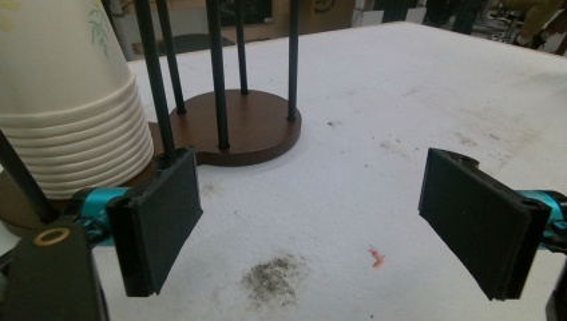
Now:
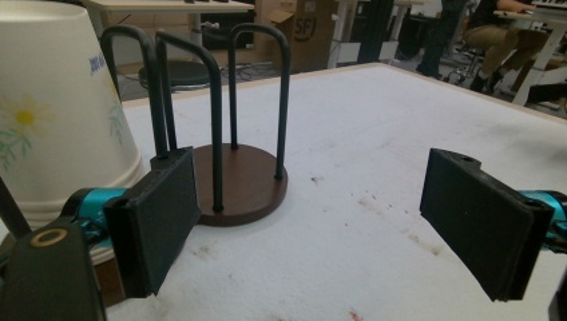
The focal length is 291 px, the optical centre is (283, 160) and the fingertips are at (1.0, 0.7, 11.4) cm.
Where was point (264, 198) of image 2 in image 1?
[275, 138]
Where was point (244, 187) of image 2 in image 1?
[253, 128]
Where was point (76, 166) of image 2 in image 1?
[55, 74]
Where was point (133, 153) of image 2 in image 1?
[124, 73]
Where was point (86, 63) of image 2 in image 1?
out of view
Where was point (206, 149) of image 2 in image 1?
[211, 95]
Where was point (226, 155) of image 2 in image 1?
[233, 101]
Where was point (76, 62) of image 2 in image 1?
out of view
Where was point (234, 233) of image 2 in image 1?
[242, 172]
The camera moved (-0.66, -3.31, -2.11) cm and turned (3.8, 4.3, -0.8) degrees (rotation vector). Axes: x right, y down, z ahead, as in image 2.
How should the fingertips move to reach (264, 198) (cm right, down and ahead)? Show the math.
Match in image 1: (275, 138)
Lens distortion: small
Corrected for the turn = (275, 138) rotated by (-3.8, -4.3, 0.8) degrees = (253, 157)
Parallax in y = 157 − 198 = -41 px
Pixels from centre = 157 − 160 = -3 px
Depth = (focal length × move down − pixels from centre × move ahead) / parallax = (291 × (-3.31) − (-3) × (-2.11)) / (-41) = (-963.21 − 6.33) / (-41) = -969.54 / (-41) = 23.6 cm
Right of the camera = (x − centre x) × depth / focal length = (264 − 283) × 23.6 / 291 = -1.5 cm
Down from the camera = (y − centre y) × depth / focal length = (198 − 160) × 23.6 / 291 = 3.1 cm
From the fingertips = (right, down, depth) − fingertips = (-1.5, 3.1, 23.6) − (1.0, 0.7, 11.4) = (-2.5, 2.4, 12.2) cm
Would closing now pinch that exact spot? no
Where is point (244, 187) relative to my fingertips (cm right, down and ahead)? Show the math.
Match in image 1: (253, 128)
Lens distortion: small
Corrected for the turn = (253, 128) rotated by (-3.8, -4.3, 0.8) degrees = (231, 147)
Parallax in y = 147 − 187 = -40 px
Pixels from centre = 147 − 160 = -13 px
Depth = (focal length × move down − pixels from centre × move ahead) / parallax = (291 × (-3.31) − (-13) × (-2.11)) / (-40) = (-963.21 − 27.43) / (-40) = -990.64 / (-40) = 24.8 cm
Right of the camera = (x − centre x) × depth / focal length = (244 − 283) × 24.8 / 291 = -3.3 cm
Down from the camera = (y − centre y) × depth / focal length = (187 − 160) × 24.8 / 291 = 2.3 cm
From the fingertips = (right, down, depth) − fingertips = (-3.3, 2.3, 24.8) − (1.0, 0.7, 11.4) = (-4.3, 1.6, 13.4) cm
Would closing now pinch that exact spot? no
